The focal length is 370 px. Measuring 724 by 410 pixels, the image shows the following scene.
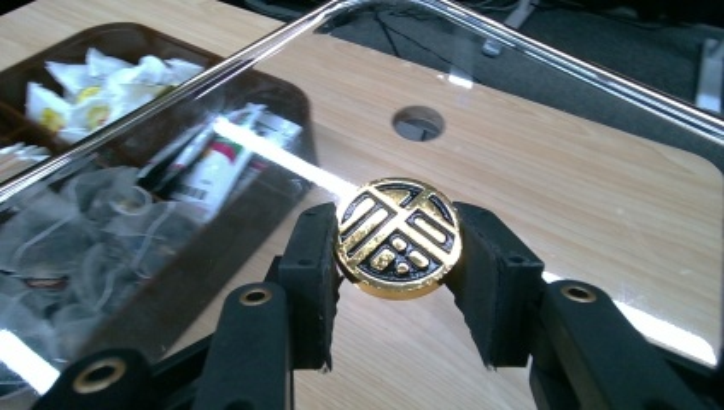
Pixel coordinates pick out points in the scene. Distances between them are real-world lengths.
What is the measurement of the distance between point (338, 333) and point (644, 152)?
0.310 metres

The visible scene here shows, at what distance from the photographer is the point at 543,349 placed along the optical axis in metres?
0.069

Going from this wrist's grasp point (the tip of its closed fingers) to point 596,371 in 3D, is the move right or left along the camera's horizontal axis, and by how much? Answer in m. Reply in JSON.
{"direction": "right", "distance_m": 0.023}

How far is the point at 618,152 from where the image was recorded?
1.077 feet

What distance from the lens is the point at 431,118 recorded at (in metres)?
0.357

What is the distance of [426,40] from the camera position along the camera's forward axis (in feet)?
5.202

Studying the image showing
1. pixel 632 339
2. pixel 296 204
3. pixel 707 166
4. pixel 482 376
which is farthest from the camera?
pixel 707 166

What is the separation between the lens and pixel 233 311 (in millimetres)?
63

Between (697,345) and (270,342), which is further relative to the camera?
(697,345)

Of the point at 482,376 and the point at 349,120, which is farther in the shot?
the point at 349,120

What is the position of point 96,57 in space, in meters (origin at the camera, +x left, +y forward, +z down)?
(0.245, 0.341, -0.137)

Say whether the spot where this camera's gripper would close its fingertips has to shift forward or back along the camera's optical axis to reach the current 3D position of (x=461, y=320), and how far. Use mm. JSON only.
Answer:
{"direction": "forward", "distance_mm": 130}

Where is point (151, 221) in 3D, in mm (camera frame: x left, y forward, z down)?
(127, 223, 10)

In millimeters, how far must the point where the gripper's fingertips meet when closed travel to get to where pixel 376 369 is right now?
147

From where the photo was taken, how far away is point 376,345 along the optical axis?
0.767 ft

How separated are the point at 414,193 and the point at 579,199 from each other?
26.2cm

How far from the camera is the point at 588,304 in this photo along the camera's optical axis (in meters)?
0.063

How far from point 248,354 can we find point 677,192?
0.372 metres

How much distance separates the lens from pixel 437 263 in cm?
8.5

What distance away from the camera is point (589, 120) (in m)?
0.355

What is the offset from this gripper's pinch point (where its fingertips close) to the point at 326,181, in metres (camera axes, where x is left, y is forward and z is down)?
(0.038, 0.199, -0.026)

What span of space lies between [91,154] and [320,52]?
0.257m

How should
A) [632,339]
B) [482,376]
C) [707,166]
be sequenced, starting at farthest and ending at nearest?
[707,166]
[482,376]
[632,339]

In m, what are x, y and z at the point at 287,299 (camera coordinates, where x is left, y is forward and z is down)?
(0.014, 0.069, 0.018)

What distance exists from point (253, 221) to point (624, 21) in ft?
6.760

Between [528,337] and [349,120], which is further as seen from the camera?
[349,120]
